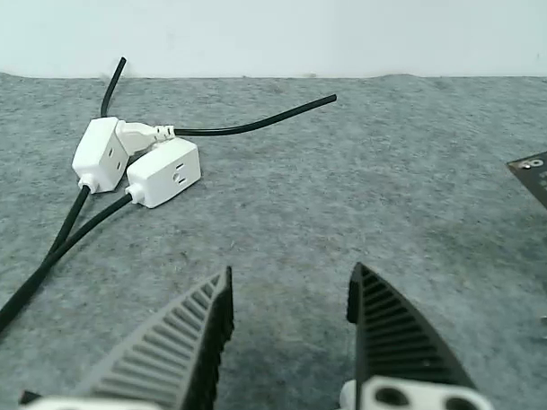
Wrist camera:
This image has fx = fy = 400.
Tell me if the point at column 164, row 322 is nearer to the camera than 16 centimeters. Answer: Yes
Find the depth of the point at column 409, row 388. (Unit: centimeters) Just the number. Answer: 7.4
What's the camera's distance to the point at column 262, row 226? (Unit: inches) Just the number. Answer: 10.7
